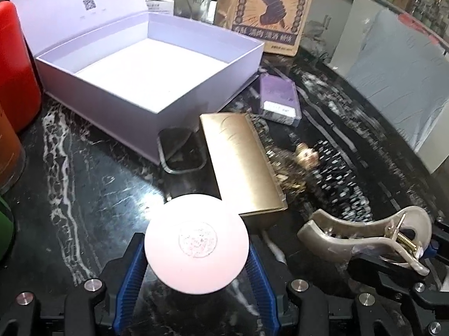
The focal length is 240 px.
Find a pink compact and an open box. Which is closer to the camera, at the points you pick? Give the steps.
Pink compact: pixel (197, 249), depth ~ 10.5 cm
Open box: pixel (148, 74), depth ~ 30.2 cm
Comparison: 10.5 < 30.2
Closer: pink compact
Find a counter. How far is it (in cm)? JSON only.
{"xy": [78, 187], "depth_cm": 19.5}
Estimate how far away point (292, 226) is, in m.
0.190
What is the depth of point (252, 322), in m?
0.141
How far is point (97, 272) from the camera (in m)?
0.154
